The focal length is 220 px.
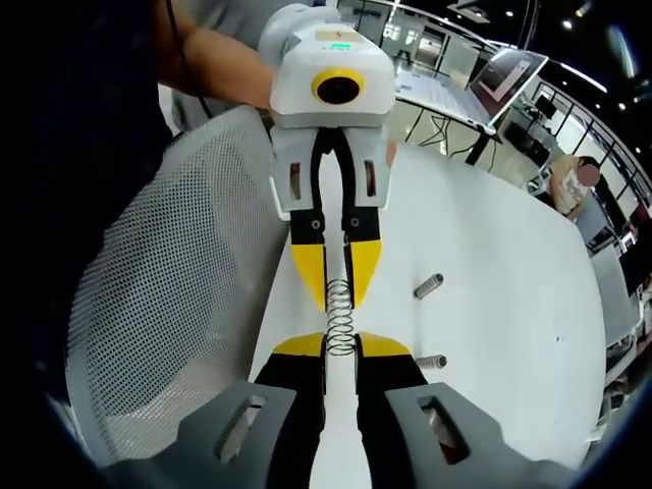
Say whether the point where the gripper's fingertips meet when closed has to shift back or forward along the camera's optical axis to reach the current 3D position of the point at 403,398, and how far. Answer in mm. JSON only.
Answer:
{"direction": "back", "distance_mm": 75}

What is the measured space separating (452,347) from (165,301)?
0.336m

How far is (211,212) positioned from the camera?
190 mm

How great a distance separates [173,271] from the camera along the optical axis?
0.154 meters

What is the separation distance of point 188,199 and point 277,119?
115 mm

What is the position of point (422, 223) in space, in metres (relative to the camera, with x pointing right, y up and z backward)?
(0.149, 0.030, -0.348)

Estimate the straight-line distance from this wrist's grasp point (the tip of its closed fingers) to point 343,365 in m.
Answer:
0.118

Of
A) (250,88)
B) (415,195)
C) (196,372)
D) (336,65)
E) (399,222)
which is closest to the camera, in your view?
(336,65)

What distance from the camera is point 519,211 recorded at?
1.444 ft

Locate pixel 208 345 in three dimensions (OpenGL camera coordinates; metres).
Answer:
(-0.138, -0.114, -0.185)

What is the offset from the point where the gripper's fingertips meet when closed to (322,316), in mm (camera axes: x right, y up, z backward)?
(-19, -27, -119)

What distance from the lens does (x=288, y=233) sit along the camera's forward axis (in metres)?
0.315

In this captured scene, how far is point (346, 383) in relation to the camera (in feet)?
0.664

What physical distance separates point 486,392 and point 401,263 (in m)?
0.248

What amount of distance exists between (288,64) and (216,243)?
0.182 m

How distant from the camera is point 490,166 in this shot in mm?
2127

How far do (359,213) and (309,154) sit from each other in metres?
0.052

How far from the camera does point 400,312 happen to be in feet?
0.846

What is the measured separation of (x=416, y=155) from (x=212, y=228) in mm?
471

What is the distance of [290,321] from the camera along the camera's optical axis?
0.771 feet

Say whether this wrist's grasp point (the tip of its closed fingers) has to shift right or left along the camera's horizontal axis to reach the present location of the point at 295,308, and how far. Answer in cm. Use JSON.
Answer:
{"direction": "left", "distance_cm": 5.0}

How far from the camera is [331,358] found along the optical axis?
0.218 metres

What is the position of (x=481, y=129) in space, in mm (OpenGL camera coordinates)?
(309, 235, -334)

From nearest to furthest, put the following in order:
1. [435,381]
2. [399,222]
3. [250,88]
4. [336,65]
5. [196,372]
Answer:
[336,65], [196,372], [250,88], [435,381], [399,222]

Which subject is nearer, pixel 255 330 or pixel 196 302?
pixel 196 302

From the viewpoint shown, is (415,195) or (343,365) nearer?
(343,365)

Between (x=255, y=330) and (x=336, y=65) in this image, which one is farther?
(x=255, y=330)
